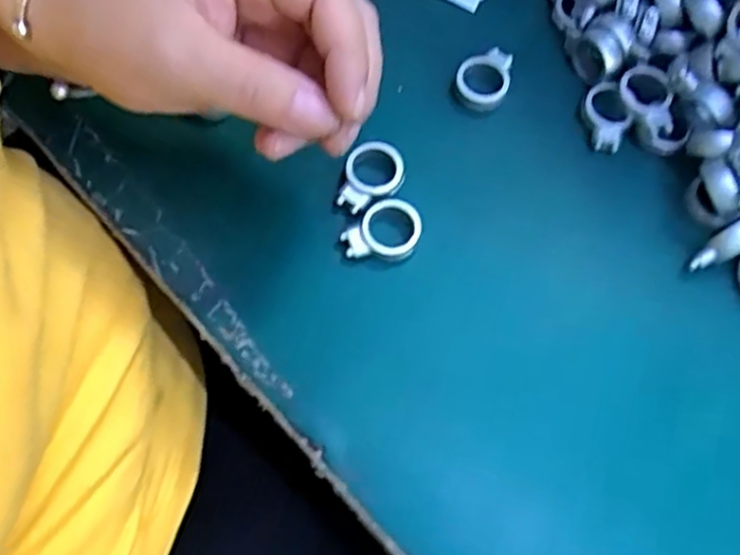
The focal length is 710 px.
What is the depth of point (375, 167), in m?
0.315
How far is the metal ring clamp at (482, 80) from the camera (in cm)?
34.4
